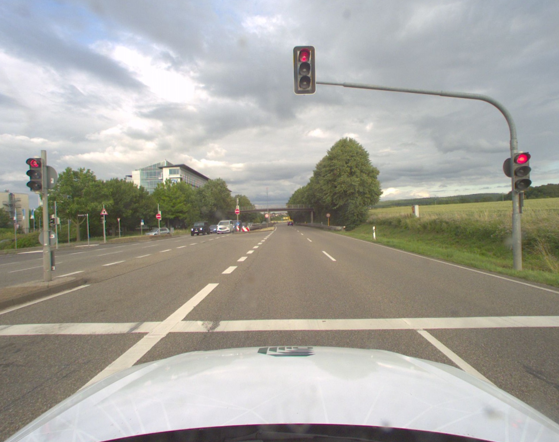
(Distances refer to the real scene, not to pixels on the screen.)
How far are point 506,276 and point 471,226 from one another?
39.1ft

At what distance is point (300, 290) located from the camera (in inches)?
290

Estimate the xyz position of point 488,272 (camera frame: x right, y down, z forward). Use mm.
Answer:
(5858, 1408, 9411)

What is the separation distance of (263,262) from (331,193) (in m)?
36.4

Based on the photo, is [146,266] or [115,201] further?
[115,201]

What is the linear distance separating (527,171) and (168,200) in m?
75.1

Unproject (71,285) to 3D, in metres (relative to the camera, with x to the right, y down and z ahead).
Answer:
(-5.06, 1.55, 8.28)

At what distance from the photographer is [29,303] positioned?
6.67 metres

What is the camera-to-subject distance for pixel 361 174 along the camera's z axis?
4892 cm

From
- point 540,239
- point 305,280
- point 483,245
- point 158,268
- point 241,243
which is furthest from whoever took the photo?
point 241,243

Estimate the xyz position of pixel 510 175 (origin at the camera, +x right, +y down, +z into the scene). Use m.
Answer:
(7.09, -1.36, 10.29)

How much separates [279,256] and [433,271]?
6318mm

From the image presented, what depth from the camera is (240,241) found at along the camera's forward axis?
2608 centimetres

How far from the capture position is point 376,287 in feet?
24.5

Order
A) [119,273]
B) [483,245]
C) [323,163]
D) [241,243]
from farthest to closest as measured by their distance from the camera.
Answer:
[323,163] > [241,243] > [483,245] > [119,273]

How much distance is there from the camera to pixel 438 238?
2171cm

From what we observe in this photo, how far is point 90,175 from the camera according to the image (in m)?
49.3

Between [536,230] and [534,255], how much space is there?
3.44ft

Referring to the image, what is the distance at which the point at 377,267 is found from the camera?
1068cm

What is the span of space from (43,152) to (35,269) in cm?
721

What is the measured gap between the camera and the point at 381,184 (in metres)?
46.8

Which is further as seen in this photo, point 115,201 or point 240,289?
point 115,201

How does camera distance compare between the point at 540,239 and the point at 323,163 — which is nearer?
the point at 540,239
